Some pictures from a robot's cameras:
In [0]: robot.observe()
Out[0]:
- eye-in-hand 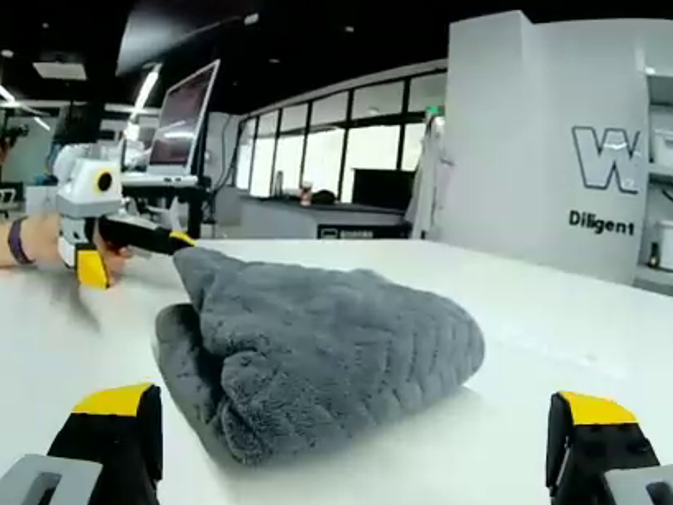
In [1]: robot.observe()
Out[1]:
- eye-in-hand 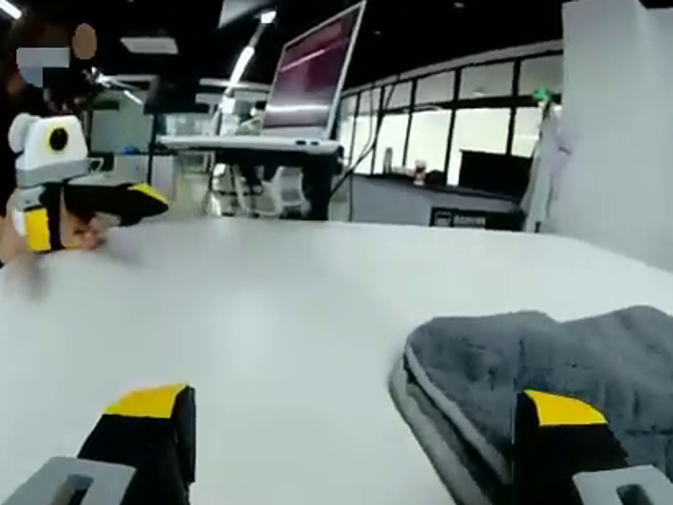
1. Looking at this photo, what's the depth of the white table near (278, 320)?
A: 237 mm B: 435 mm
A
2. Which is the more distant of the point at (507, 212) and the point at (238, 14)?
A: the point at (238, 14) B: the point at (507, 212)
B
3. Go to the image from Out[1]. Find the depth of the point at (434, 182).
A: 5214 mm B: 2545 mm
B
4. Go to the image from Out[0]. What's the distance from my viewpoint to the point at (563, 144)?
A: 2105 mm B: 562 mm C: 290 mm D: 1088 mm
A
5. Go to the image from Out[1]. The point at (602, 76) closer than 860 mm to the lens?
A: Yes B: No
B
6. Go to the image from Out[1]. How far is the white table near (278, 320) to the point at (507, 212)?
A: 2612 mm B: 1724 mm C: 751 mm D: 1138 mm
A
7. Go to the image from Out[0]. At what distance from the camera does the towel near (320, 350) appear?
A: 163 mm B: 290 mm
A
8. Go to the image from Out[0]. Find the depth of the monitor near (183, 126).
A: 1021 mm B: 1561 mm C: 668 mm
C
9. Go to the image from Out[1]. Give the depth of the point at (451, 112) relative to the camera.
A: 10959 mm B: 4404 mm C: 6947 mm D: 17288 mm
B
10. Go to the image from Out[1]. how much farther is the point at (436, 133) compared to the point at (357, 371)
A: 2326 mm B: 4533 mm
B
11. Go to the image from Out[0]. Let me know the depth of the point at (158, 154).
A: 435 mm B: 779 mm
B
